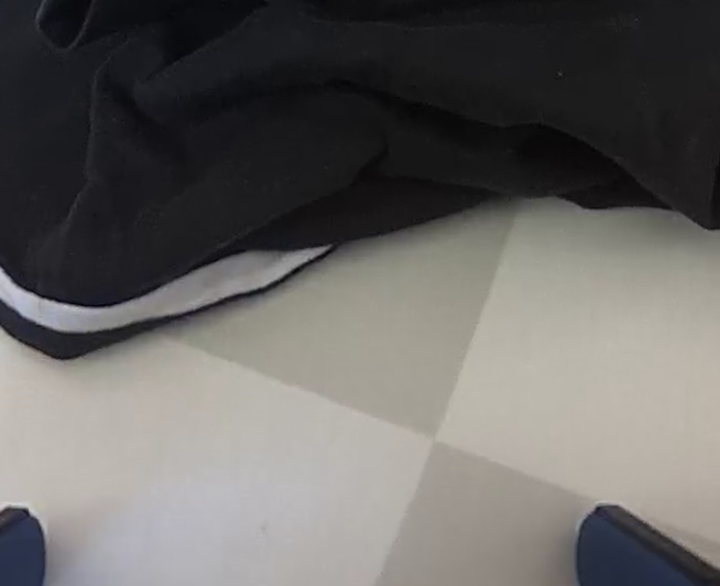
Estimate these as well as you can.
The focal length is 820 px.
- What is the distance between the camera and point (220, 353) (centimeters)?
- 17.4 centimeters.
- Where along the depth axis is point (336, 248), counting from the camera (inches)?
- 7.4 inches.
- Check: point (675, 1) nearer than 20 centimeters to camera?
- Yes.
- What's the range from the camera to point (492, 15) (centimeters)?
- 16.0 centimeters.
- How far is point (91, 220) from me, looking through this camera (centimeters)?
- 16.1 centimeters.
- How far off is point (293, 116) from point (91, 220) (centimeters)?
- 4.7 centimeters.
